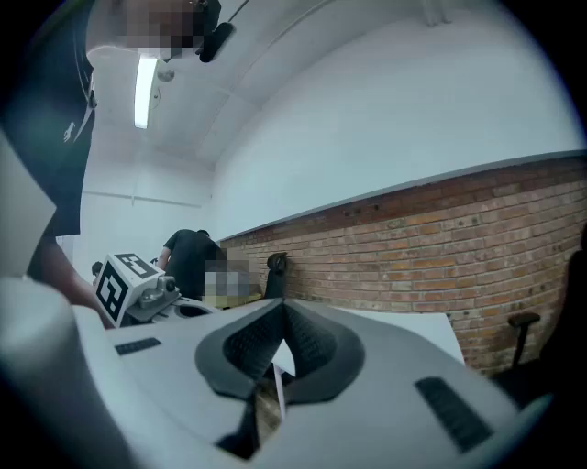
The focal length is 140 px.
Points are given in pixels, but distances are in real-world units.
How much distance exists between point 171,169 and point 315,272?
9.003 feet

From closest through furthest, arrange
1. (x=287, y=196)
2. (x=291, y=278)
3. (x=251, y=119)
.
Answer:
(x=287, y=196) < (x=291, y=278) < (x=251, y=119)

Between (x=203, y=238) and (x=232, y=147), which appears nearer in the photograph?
(x=203, y=238)

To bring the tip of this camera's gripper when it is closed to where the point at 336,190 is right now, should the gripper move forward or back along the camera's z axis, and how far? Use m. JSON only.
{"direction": "forward", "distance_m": 0.665}

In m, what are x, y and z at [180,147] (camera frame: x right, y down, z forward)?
(-1.936, -1.506, 1.806)

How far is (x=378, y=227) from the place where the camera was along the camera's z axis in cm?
72.3

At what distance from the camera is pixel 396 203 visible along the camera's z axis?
2.151ft

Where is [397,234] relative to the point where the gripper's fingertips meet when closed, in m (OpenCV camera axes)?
(0.585, -0.048, 0.543)

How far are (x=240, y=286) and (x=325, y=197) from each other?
1.05 m

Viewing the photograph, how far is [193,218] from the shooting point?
2070mm

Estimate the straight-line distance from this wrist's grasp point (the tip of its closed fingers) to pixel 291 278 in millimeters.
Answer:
1089

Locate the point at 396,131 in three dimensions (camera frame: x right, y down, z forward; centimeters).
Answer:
(55.7, -54.0, 53.2)

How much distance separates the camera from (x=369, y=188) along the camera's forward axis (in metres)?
0.64

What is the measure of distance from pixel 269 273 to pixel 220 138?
7.379 ft

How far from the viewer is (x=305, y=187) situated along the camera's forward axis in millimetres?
922

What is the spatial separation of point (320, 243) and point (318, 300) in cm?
42.5

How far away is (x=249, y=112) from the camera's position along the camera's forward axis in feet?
4.95

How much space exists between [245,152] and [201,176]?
1.28 meters

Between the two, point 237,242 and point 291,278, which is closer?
point 291,278

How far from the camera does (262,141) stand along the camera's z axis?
1338mm

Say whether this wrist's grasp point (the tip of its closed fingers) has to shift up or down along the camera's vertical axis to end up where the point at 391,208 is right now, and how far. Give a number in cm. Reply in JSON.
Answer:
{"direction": "up", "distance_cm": 19.2}

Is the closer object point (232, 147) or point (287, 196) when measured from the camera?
point (287, 196)

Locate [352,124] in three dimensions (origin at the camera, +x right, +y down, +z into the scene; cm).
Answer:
(38.4, -68.5, 69.8)

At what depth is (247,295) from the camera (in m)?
1.22

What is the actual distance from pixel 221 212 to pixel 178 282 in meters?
1.31

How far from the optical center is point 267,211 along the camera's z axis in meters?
1.19

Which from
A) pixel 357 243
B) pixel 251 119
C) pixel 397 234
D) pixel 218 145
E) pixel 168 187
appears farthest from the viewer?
pixel 218 145
